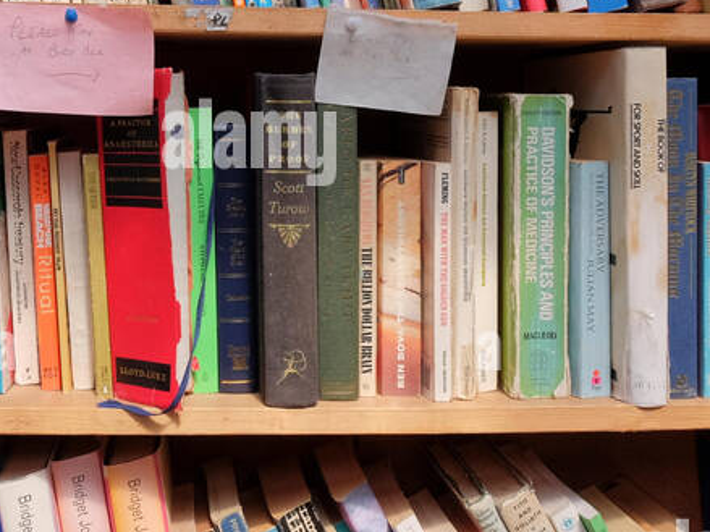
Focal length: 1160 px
**Can u tell how long the black hardcover book at (285, 243) is**
22.7 centimeters

**Please tell me how long the red hardcover book at (138, 254) is.**
23.2 centimeters

**Determine the length of the green hardcover book at (534, 243).**
21.6 centimeters

**distance from the red hardcover book at (138, 254) to the pink sticky note at (62, 60)?**
14.3 centimeters

